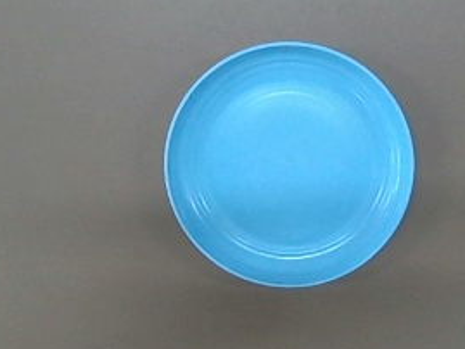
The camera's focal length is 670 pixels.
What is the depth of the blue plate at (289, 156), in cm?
52.7
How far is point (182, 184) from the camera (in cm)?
54.1
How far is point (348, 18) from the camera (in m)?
0.534
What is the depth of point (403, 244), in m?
0.559
